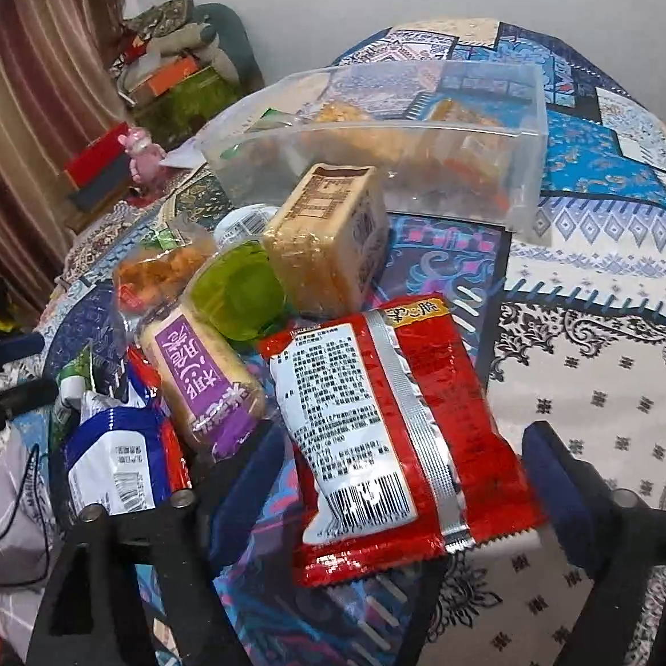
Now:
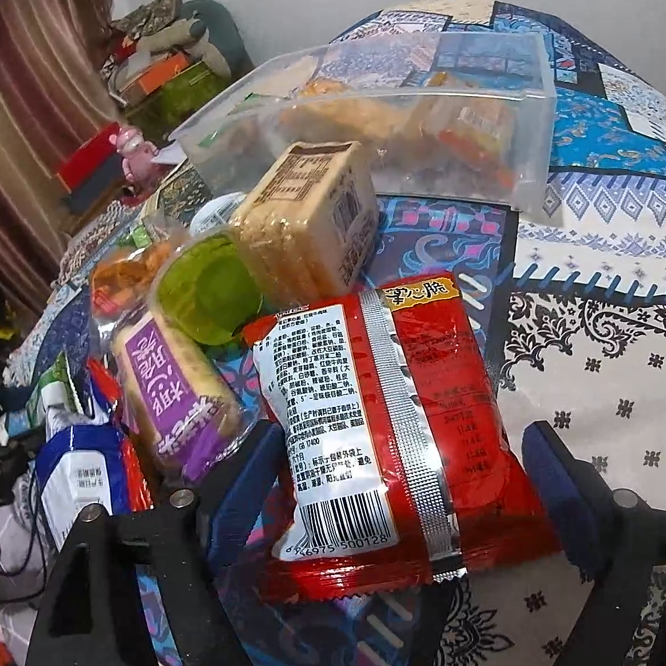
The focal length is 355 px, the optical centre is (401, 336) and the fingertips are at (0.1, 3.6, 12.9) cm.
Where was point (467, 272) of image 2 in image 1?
[465, 285]
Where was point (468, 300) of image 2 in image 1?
[465, 308]
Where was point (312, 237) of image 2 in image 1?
[337, 251]
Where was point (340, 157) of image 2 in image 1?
[359, 181]
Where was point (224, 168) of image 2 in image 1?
[242, 179]
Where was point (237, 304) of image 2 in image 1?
[265, 308]
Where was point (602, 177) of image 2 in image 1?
[589, 201]
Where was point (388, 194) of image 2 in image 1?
[397, 213]
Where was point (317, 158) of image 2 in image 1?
[339, 181]
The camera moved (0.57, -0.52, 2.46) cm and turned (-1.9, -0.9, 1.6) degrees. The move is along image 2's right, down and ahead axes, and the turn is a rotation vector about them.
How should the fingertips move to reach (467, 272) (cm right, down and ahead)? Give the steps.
Match in image 1: (465, 285)
Lens distortion: small
With the camera's turn undone = (465, 285) rotated by (1.9, 0.9, -1.6) degrees = (470, 271)
Shift in x = 470 − 467 = 3 px, too small to triangulate
Estimated depth ≈ 15.5 cm
Right of the camera ≈ 3.0 cm
Down from the camera ≈ -2.9 cm
Offset = (right, down, depth) − fingertips = (3.0, -2.9, 15.5) − (0.1, 3.6, 12.9) = (2.9, -6.5, 2.6) cm
Between the fingers? no
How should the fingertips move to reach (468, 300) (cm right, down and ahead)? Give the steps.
Match in image 1: (465, 308)
Lens distortion: small
With the camera's turn undone = (465, 308) rotated by (1.9, 0.9, -1.6) degrees = (470, 294)
Shift in y = 294 − 300 = -6 px, too small to triangulate
Estimated depth ≈ 14.5 cm
Right of the camera = (x − centre x) × depth ÷ focal length = (468 − 401) × 14.5 ÷ 355 = 2.7 cm
Down from the camera = (y − centre y) × depth ÷ focal length = (300 − 336) × 14.5 ÷ 355 = -1.5 cm
Offset = (right, down, depth) − fingertips = (2.7, -1.5, 14.5) − (0.1, 3.6, 12.9) = (2.6, -5.1, 1.6) cm
Between the fingers? no
